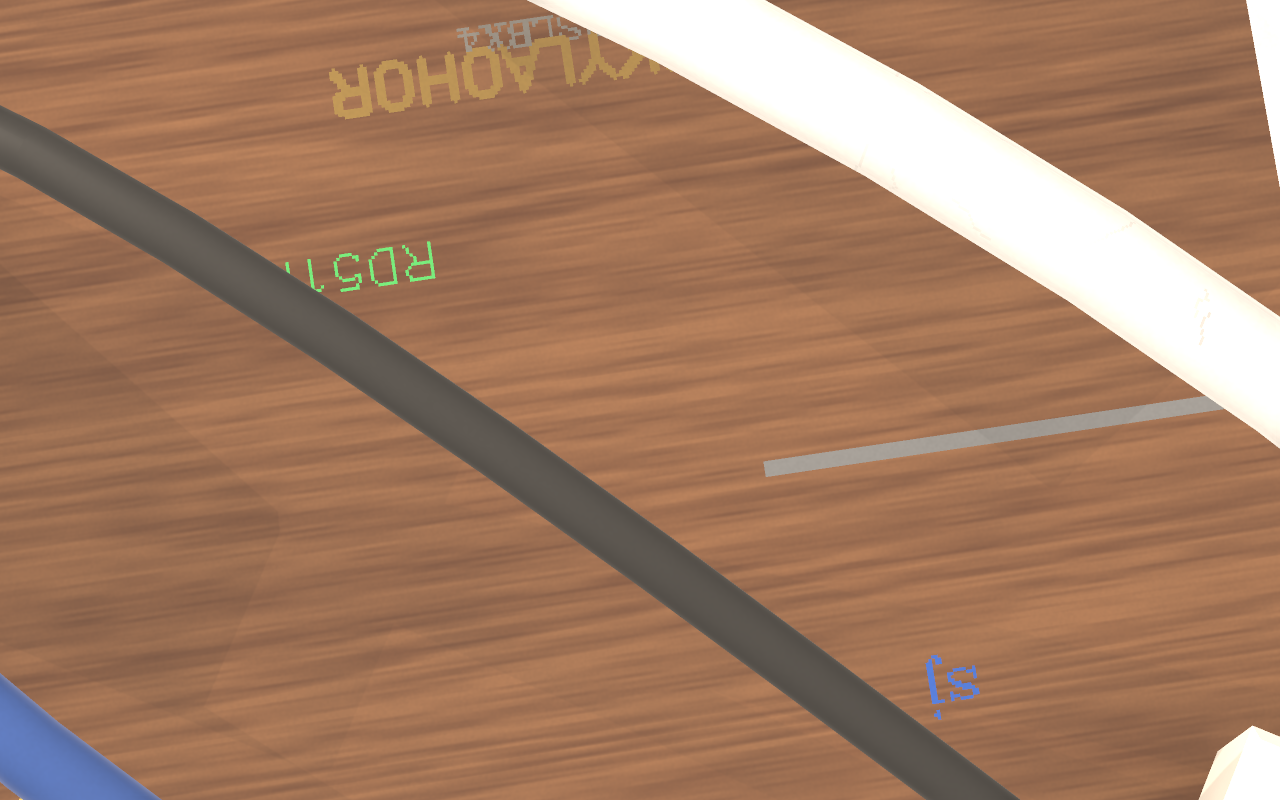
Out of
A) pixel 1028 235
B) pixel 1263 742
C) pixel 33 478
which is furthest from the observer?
pixel 33 478

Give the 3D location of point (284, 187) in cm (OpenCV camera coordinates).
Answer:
(-6.8, -4.1, 86.5)

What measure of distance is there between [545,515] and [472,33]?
26.9cm

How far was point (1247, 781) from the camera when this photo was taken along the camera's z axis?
31.32 inches

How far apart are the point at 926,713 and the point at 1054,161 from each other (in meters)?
0.110

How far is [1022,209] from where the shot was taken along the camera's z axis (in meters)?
0.551

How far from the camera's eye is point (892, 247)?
0.863 metres

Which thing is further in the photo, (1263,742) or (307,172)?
(307,172)

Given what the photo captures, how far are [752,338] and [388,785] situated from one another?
10.9 cm

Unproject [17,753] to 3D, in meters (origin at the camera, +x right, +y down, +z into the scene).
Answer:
(-0.082, 0.047, 0.597)

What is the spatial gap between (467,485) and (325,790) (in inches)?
2.50

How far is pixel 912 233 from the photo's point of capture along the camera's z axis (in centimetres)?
86.4

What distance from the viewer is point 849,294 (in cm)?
86.2

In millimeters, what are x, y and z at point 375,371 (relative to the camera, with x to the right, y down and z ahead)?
(-36, -4, 612)

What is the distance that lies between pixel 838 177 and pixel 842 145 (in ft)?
1.023

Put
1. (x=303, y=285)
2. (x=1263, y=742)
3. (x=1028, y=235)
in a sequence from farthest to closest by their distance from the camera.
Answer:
(x=1263, y=742), (x=303, y=285), (x=1028, y=235)

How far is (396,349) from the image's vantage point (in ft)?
2.015

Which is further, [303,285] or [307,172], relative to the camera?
[307,172]

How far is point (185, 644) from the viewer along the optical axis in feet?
2.786

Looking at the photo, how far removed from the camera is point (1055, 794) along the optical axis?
0.845 meters

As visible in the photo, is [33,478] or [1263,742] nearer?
[1263,742]

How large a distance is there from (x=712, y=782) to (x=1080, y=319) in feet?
0.371

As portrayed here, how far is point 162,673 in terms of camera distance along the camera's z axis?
2.783 feet
